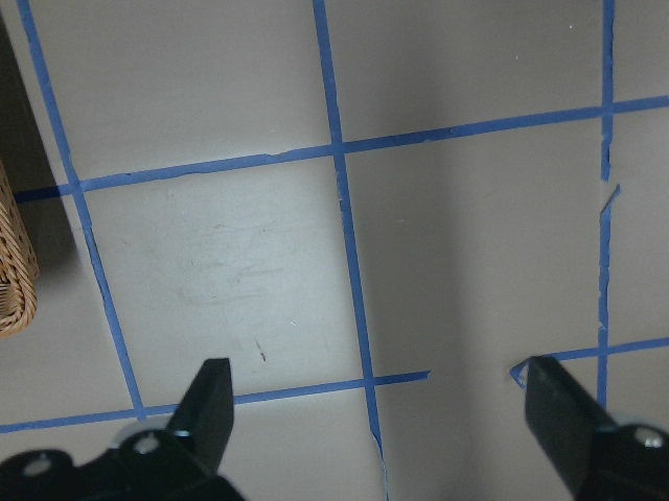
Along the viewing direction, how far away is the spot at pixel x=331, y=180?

about 43.6 cm

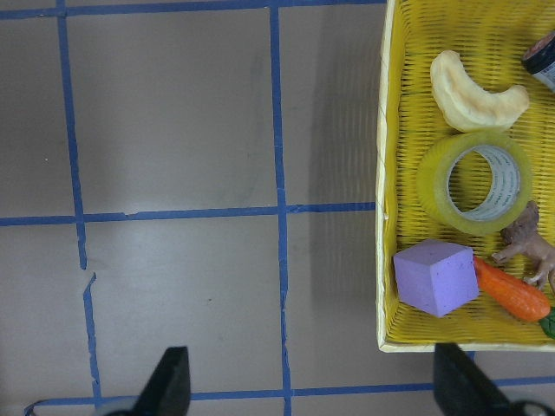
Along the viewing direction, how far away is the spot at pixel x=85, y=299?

about 49.8 cm

